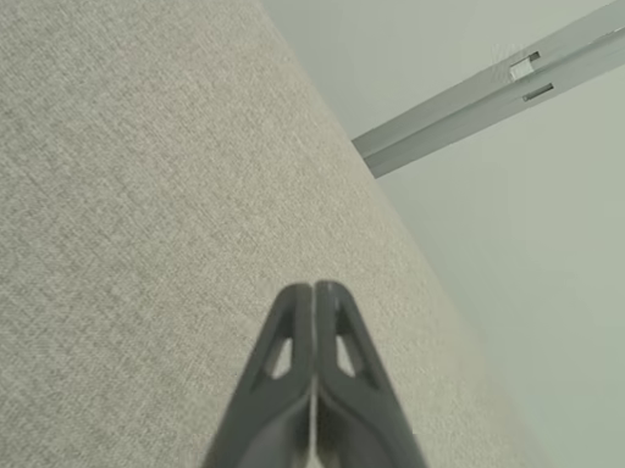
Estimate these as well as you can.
Question: Between point (270, 146) and point (588, 72), what's closest to the camera?
Answer: Point (270, 146).

Question: Depth-wise, which is further back, point (505, 104) or point (62, 294)?
Answer: Point (505, 104).

Question: Let me know the depth of point (199, 187). Roughly is fine.
Answer: ~25 cm.

